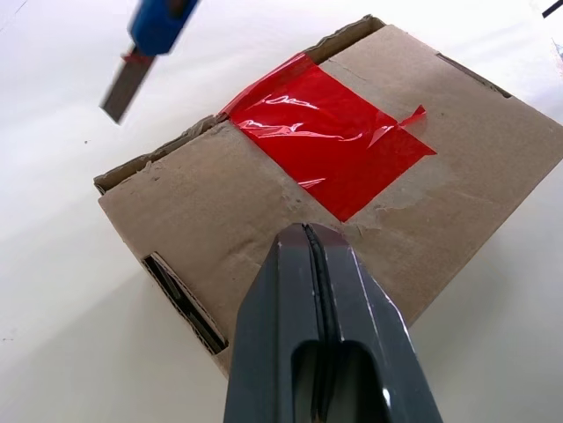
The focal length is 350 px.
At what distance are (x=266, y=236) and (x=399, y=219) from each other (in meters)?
0.043

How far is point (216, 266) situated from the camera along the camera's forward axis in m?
0.103

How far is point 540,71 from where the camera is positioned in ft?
0.730

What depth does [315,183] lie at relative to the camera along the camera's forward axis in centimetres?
11.8

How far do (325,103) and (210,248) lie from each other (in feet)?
0.241

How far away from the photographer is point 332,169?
0.121m

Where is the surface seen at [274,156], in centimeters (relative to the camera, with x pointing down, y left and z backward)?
(-2.0, 0.3, -12.4)

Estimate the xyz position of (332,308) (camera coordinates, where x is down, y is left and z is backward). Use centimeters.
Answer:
(1.7, -0.9, -6.2)

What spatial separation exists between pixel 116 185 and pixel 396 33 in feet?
0.450

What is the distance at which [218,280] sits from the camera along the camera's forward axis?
0.331ft

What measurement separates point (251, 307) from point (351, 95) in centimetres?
10.2

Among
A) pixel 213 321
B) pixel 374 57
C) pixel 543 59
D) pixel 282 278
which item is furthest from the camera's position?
pixel 543 59

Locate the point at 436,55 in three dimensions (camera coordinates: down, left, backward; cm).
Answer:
(-6.9, -6.8, -14.9)

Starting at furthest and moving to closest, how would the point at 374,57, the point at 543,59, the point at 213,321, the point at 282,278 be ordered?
the point at 543,59 > the point at 374,57 > the point at 213,321 > the point at 282,278

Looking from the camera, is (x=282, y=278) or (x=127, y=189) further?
(x=127, y=189)

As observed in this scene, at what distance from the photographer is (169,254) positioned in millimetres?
106

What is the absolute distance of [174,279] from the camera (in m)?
0.103

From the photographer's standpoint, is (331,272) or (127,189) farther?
(127,189)

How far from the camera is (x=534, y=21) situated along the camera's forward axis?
9.82 inches

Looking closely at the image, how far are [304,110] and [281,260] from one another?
3.14 inches

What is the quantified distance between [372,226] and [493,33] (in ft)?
0.737

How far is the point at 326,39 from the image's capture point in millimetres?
157
